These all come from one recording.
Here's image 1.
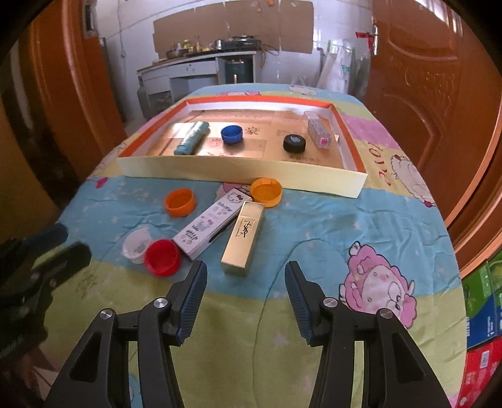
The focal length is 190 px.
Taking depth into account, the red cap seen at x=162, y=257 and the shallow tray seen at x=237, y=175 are 4.3 inches apart.
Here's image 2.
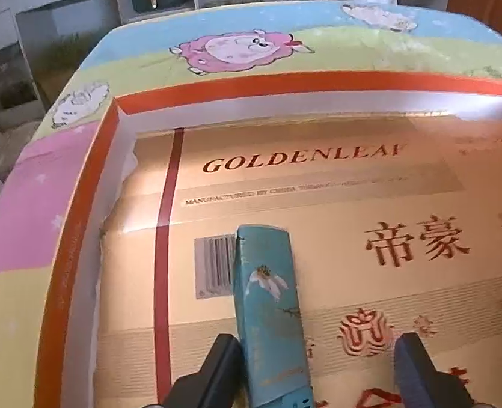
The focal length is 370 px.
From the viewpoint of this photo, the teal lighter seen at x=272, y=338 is 4.6 inches away.
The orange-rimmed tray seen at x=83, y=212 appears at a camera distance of 6.2 inches.
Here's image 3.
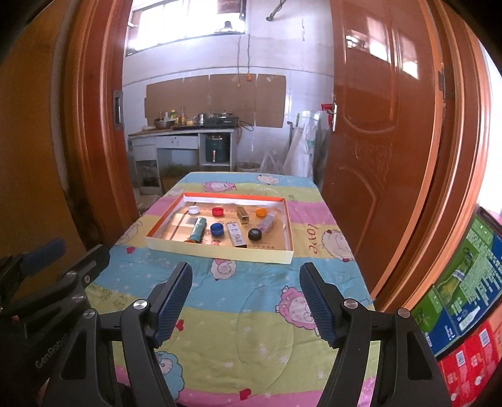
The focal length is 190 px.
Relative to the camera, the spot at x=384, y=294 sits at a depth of 22.1 inches.
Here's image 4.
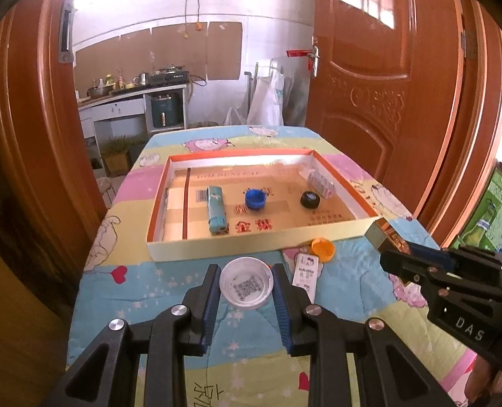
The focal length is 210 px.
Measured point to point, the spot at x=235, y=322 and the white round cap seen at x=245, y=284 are 3.5 inches apart.
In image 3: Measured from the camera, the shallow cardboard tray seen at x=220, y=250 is 13.9 inches away.
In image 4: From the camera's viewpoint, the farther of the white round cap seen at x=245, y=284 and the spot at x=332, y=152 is the spot at x=332, y=152.
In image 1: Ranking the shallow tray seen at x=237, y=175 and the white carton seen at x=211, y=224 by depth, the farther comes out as the shallow tray.
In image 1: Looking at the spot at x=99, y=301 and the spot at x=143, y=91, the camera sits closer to the spot at x=99, y=301.
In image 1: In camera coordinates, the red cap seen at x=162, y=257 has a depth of 5.8 inches.
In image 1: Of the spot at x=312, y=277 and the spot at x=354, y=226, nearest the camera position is the spot at x=312, y=277.
